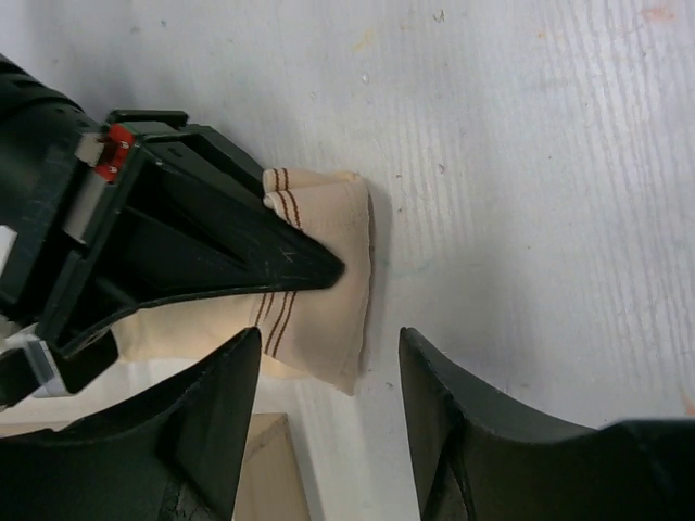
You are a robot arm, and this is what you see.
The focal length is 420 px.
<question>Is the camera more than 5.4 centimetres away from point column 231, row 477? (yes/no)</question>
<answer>yes</answer>
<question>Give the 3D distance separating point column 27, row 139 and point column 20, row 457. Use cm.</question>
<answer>15.6 centimetres</answer>
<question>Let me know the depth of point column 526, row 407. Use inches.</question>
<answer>3.2 inches</answer>
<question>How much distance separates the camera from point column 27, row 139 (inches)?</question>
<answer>6.1 inches</answer>
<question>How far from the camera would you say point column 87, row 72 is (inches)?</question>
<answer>9.2 inches</answer>
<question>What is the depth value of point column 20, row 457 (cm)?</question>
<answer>4.2 centimetres</answer>
